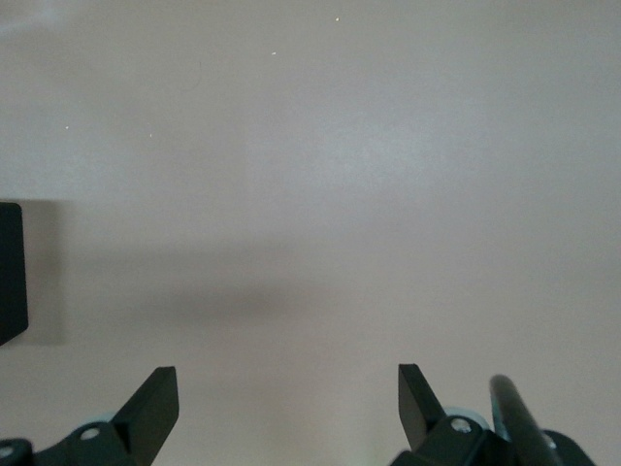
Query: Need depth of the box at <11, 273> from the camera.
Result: About 61.1 cm.
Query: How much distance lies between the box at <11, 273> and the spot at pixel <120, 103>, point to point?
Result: About 33.2 cm.
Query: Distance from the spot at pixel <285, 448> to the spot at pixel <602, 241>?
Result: About 65.6 cm.
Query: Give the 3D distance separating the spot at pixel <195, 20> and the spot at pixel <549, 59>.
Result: About 56.9 cm.
